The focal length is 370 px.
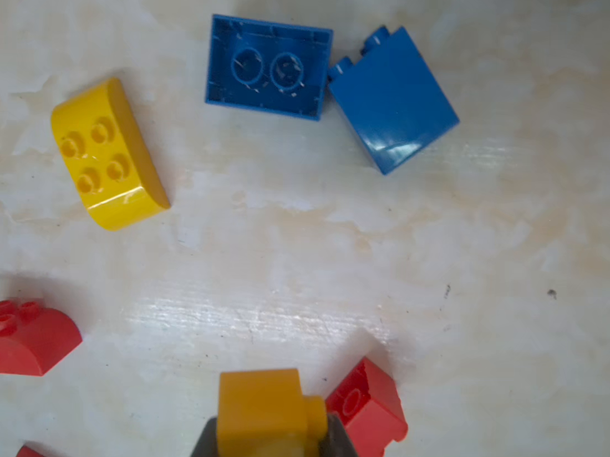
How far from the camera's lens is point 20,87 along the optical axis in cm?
17.4

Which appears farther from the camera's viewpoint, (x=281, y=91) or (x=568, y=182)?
(x=568, y=182)

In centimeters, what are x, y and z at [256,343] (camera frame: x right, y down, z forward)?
(-2.7, 5.7, 19.7)

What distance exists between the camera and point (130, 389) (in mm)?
208

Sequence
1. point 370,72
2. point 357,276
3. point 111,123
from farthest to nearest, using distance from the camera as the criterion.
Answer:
point 357,276 → point 111,123 → point 370,72

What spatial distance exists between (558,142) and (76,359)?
0.868 feet

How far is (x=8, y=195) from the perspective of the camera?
186 millimetres

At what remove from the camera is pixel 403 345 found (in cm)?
19.3

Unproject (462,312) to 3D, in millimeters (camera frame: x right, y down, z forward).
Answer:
(74, 38, 188)

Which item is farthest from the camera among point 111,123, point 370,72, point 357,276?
point 357,276

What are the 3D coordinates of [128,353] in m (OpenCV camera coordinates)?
(-0.101, 0.066, 0.203)

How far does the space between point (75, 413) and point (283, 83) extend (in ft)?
0.708

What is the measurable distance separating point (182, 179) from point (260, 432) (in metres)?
0.130

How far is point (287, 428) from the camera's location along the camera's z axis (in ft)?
0.260

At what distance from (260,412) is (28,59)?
0.194m

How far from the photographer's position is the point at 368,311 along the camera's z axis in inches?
7.49

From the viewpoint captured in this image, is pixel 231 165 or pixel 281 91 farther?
pixel 231 165

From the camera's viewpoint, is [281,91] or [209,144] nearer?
[281,91]

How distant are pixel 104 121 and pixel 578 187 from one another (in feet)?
0.685

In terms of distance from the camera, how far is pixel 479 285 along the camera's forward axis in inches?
7.27

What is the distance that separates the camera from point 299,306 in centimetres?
19.1

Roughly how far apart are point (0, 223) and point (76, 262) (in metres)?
0.047

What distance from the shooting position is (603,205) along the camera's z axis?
17.4 centimetres
